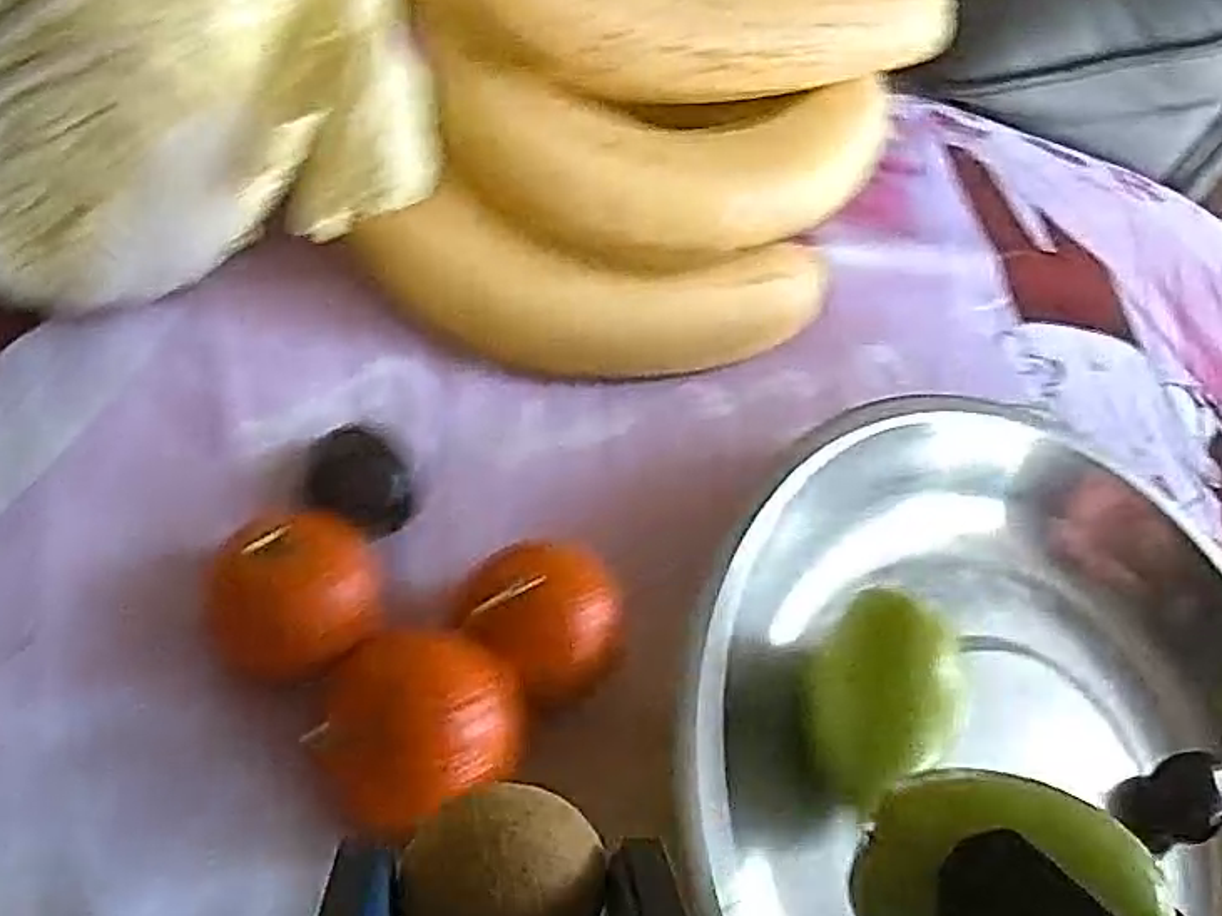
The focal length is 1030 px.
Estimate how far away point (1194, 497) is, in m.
0.330
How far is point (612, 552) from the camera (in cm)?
25.6
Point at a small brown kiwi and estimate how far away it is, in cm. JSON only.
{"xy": [509, 865], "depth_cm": 11.5}
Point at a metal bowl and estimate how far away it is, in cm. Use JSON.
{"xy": [1112, 639], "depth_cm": 28.5}
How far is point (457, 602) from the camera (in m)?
0.220
